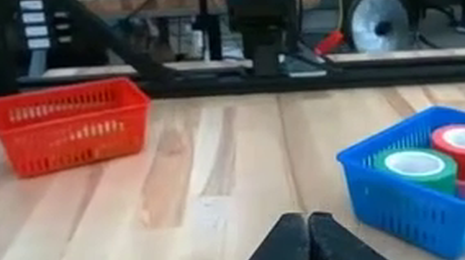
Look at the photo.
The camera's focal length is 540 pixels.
<question>To remove the orange basket at (69,125) from the shot by discarding one half, right or left, which half goes?</question>
<answer>left</answer>
<question>If someone blew on the orange basket at (69,125) from the side facing the middle of the photo, which way would it drift in the image, right or left?</question>
<answer>left</answer>
<question>In a right-to-left scan of the image, is the blue plastic basket at (441,221) met before or after the midpoint?</question>
<answer>before</answer>
